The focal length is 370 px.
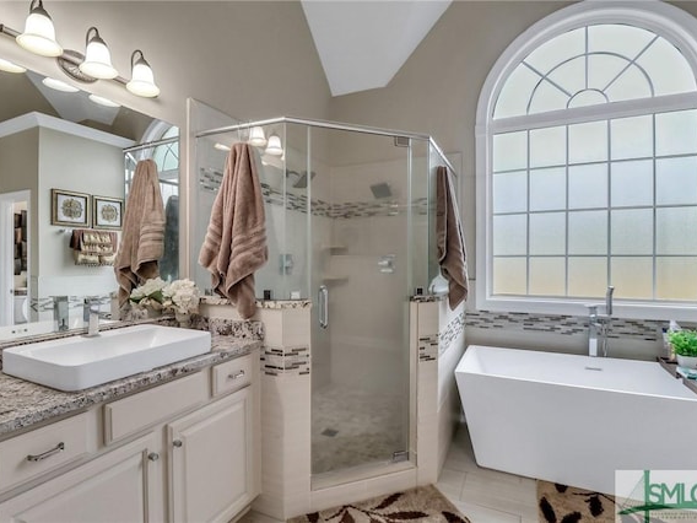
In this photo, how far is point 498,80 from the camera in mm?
2953

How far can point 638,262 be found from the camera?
2734 millimetres

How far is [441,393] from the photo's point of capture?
2262 mm

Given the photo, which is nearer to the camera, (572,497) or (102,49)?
(102,49)

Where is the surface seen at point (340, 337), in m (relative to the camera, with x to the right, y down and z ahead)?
(-0.05, 0.51, 2.47)

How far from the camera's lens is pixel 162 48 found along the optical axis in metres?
1.99

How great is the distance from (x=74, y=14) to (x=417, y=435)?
266cm

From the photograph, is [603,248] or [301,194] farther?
[603,248]

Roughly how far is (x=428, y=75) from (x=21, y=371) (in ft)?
10.7

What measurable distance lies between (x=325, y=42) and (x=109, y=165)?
2354mm

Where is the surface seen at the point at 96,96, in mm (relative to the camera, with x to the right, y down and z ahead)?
(-1144, -749, 1677)

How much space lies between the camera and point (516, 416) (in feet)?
7.12

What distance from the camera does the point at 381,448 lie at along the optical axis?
2.20 meters

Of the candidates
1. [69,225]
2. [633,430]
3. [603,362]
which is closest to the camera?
[69,225]

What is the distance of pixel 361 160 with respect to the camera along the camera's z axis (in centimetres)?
240

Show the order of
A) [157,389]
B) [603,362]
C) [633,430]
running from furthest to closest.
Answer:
1. [603,362]
2. [633,430]
3. [157,389]

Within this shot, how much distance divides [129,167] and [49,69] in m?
0.47

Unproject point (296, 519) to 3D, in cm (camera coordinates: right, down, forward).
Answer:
(-26, 128, 183)

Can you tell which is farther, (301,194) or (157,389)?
(301,194)

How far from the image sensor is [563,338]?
9.15ft

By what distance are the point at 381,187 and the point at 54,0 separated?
1.84 meters

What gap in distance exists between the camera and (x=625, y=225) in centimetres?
276

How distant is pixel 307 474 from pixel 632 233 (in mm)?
2791
